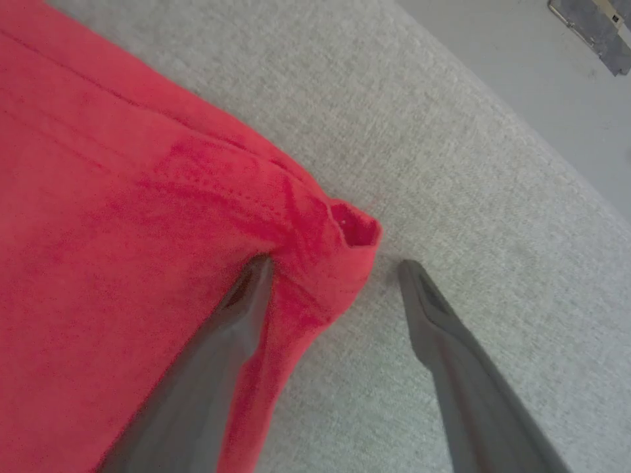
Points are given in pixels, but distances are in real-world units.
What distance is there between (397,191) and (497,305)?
0.198 ft

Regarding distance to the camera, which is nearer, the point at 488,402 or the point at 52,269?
the point at 488,402

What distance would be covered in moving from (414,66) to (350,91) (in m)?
0.024

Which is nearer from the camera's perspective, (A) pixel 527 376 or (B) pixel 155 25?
(B) pixel 155 25

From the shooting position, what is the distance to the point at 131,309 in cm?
11.8

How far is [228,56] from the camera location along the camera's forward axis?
0.107 metres

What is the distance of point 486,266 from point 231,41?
0.122m

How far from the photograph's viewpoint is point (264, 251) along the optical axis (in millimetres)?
119

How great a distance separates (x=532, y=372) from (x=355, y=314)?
0.262 ft

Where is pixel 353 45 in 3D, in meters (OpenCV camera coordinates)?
(0.013, -0.065, 0.109)

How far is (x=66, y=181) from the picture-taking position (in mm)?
111

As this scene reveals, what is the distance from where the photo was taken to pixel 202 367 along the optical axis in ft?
0.219

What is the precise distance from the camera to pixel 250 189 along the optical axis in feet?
0.361

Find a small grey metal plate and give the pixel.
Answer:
[601,30]

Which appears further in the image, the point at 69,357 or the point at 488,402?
the point at 69,357

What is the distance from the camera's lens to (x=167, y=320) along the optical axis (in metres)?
0.119

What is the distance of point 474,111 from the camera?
4.56 inches

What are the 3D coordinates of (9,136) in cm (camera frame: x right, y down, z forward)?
(-10.0, -3.3, 10.4)
